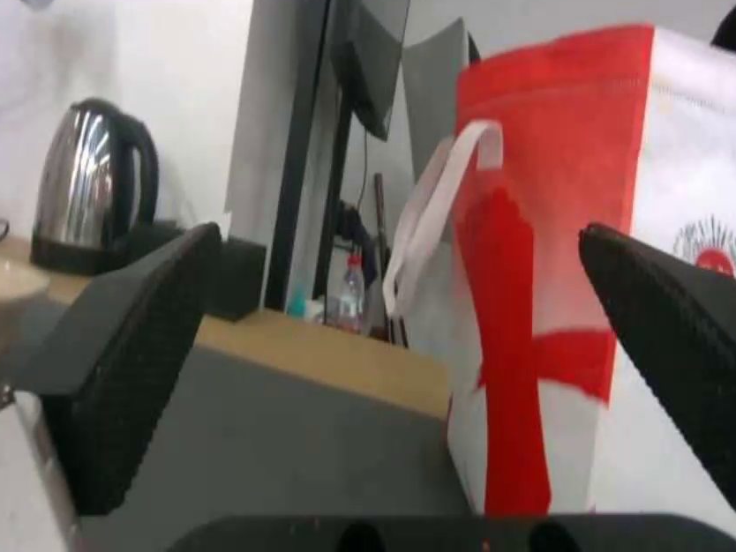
Let's figure out how wide the kettle is.
203 millimeters

